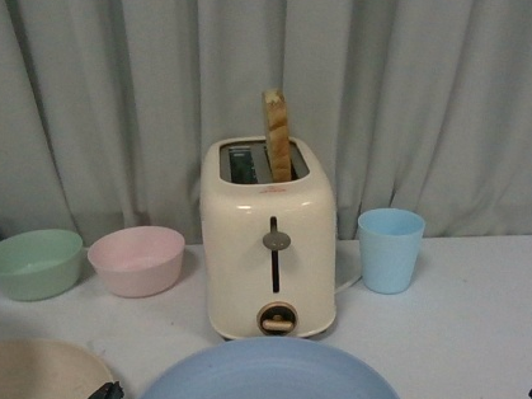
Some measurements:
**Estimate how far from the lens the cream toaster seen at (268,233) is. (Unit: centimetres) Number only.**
45.9

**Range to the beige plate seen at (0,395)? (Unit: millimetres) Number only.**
463

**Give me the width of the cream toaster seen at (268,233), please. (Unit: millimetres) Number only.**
126

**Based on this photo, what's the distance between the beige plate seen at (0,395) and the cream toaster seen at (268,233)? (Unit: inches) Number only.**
11.4

